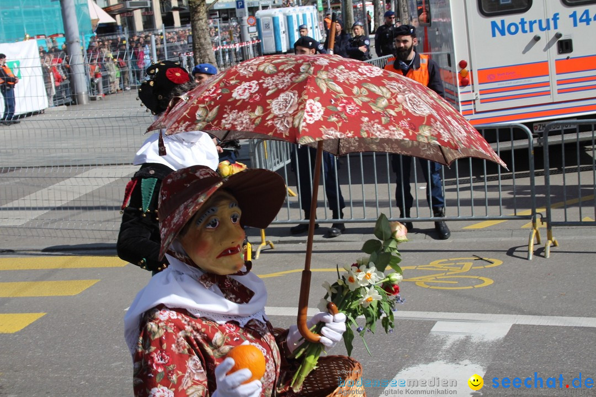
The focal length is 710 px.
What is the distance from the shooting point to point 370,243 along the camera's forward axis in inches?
107

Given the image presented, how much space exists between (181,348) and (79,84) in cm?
1376

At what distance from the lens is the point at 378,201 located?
898 cm

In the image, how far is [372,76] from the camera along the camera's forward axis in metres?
2.33

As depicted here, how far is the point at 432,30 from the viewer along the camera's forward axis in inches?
432

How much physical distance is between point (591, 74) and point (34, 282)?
24.0 ft

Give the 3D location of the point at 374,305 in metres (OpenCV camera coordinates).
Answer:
(0.28, 0.39, 2.60)

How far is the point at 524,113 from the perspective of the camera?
31.4ft

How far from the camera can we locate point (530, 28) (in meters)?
9.35

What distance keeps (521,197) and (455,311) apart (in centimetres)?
358

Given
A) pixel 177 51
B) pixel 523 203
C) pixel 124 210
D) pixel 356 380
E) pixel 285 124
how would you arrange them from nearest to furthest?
pixel 285 124, pixel 356 380, pixel 124 210, pixel 523 203, pixel 177 51

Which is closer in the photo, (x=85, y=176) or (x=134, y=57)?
(x=85, y=176)

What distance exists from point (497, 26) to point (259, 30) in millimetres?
27120

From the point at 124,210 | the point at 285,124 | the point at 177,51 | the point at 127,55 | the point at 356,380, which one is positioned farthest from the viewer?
the point at 177,51

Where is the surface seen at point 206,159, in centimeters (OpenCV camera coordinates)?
(-44, -19, 344)

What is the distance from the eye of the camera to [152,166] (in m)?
3.18

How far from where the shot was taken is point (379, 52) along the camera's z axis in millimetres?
16156

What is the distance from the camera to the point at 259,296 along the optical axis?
253 centimetres

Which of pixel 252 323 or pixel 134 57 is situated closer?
pixel 252 323

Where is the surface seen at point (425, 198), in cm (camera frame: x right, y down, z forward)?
(158, 0, 884)

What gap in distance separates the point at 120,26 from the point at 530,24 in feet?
133

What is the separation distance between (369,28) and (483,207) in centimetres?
2913

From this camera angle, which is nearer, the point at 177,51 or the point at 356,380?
the point at 356,380
